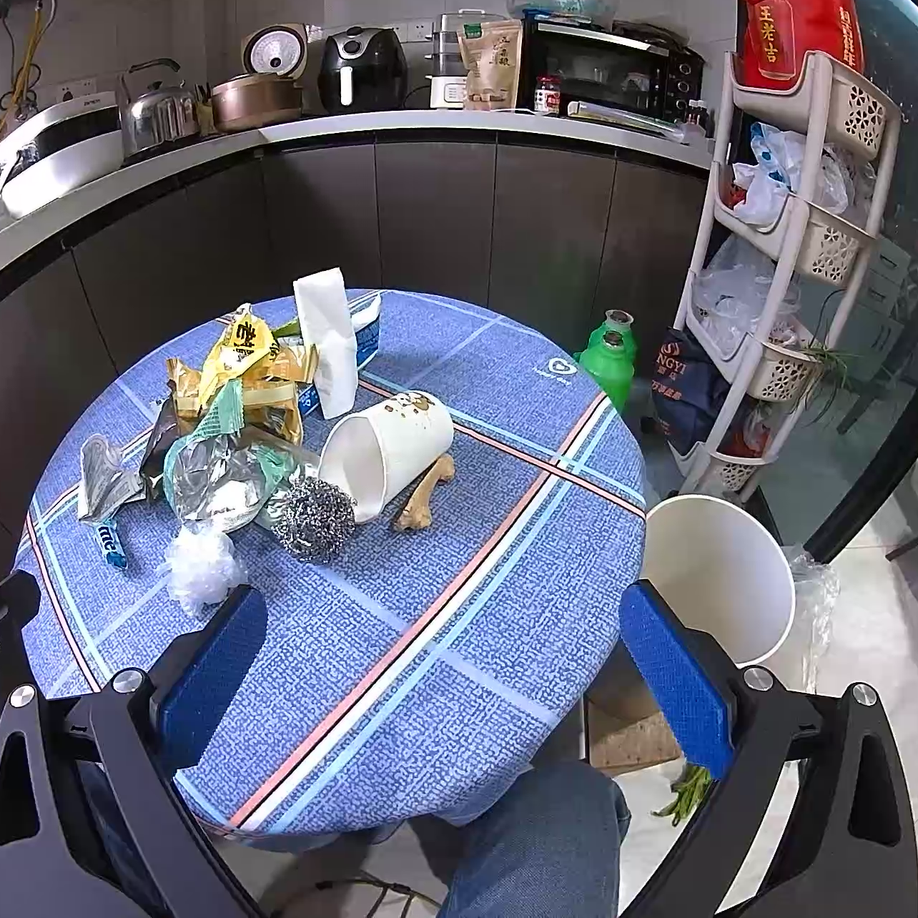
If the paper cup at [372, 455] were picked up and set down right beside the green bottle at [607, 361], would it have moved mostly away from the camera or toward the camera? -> away from the camera
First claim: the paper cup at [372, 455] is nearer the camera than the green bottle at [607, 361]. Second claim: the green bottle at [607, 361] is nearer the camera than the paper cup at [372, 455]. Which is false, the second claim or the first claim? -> the second claim
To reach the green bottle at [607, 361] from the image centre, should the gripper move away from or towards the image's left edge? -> away from
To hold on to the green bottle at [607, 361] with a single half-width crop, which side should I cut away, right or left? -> left
